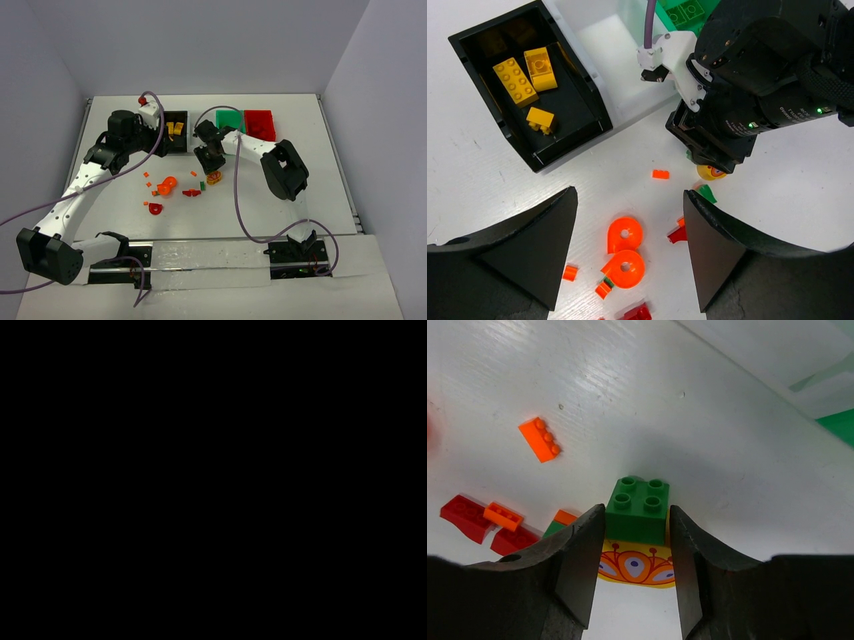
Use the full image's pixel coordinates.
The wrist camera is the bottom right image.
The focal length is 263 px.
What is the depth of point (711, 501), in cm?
15.9
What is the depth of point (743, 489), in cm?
15.1
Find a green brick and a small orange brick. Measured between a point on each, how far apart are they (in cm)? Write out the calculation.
Green brick: at (638, 507), depth ~ 13.7 cm
Small orange brick: at (539, 439), depth ~ 14.4 cm
Offset across the image ~ 6.6 cm
Depth offset = 14.4 - 13.7 = 0.7 cm
Total distance = sqrt(offset across the image**2 + depth offset**2) = sqrt(6.6**2 + 0.7**2) = 6.6 cm
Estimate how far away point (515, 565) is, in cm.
6.6
